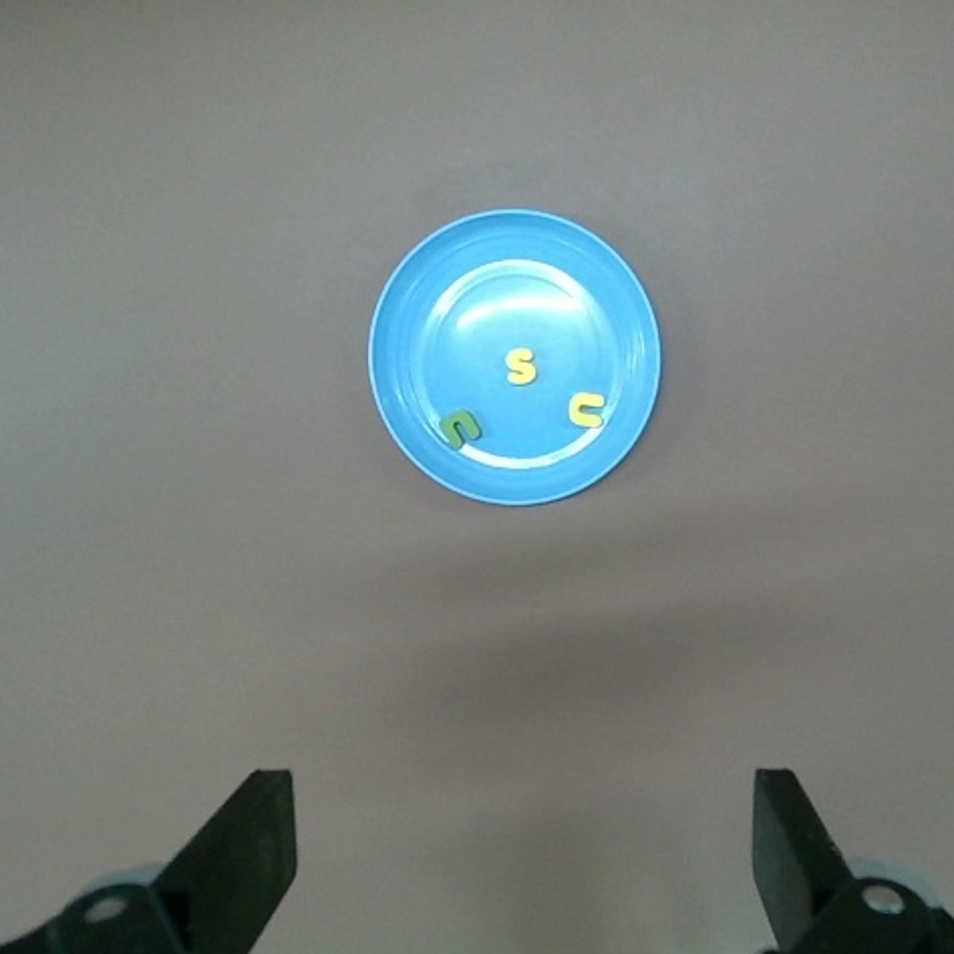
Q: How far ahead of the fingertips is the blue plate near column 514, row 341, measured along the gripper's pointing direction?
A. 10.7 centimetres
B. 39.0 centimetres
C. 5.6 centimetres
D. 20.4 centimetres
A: B.
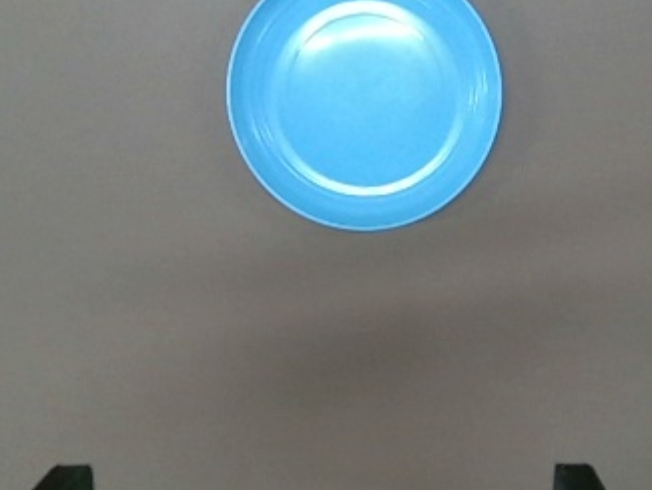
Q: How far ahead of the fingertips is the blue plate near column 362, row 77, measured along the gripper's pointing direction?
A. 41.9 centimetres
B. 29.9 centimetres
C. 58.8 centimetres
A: A.
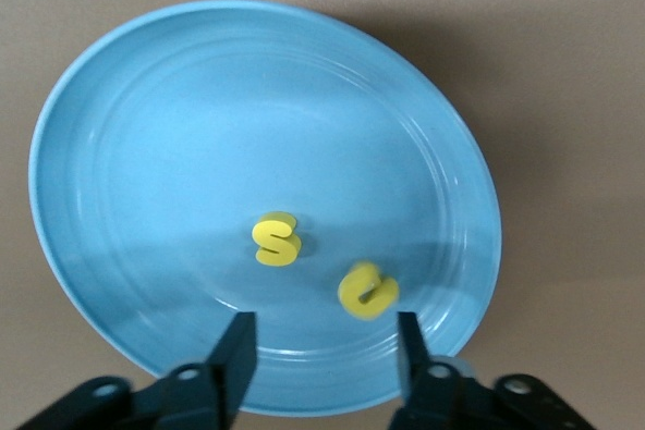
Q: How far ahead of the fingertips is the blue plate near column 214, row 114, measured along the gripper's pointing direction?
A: 1.5 centimetres.
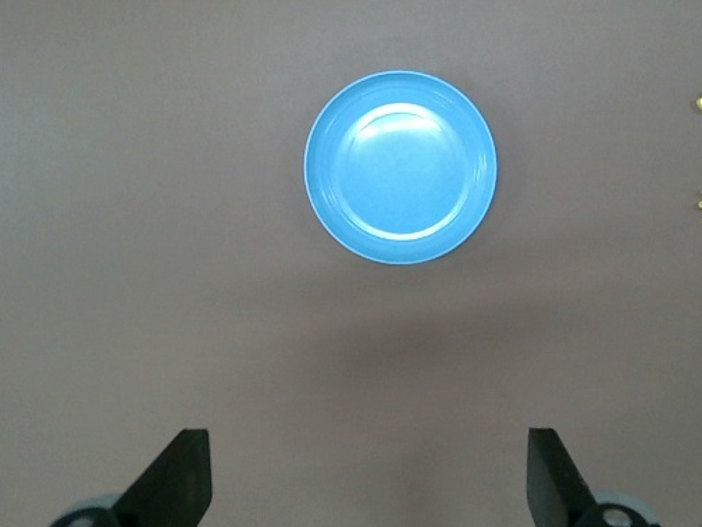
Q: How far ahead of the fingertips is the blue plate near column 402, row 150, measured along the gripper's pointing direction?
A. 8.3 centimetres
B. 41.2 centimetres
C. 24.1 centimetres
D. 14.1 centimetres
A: B.
